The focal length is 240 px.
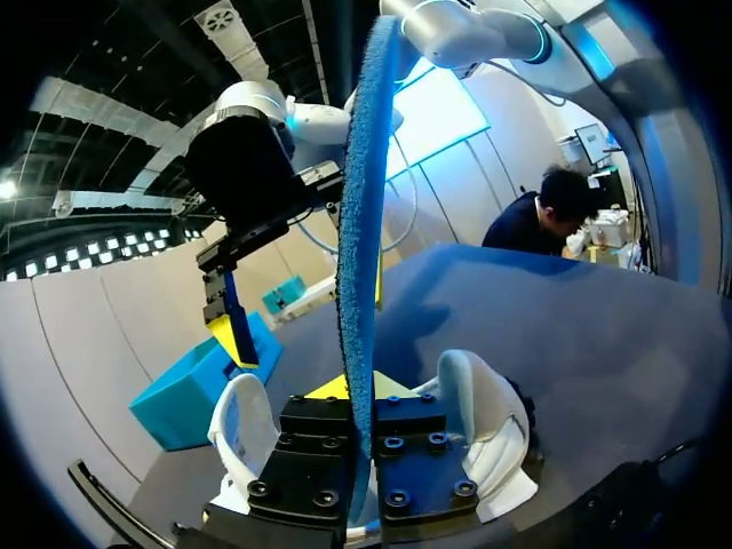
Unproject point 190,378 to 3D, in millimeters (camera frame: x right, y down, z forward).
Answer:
(-273, 154, 287)

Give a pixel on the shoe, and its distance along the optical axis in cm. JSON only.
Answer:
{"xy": [486, 418], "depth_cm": 8.1}

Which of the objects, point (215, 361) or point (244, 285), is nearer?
point (215, 361)

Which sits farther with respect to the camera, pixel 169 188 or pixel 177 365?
pixel 169 188

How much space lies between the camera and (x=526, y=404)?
6.24 inches

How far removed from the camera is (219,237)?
7.808ft

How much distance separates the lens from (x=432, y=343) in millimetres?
340

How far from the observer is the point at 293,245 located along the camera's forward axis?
2246 millimetres

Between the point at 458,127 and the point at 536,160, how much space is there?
4.259 feet

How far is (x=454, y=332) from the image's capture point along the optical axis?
1.101ft

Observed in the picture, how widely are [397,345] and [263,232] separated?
0.29 m

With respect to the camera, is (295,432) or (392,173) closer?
(295,432)

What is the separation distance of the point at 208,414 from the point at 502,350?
452 millimetres

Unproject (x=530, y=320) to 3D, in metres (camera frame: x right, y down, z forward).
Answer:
(0.213, 0.052, 0.253)

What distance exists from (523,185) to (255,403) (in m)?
2.59

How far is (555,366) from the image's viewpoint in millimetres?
171

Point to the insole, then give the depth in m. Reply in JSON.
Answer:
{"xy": [364, 206], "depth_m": 0.052}

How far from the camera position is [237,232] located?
6.70 inches

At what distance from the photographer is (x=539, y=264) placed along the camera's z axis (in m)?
0.35
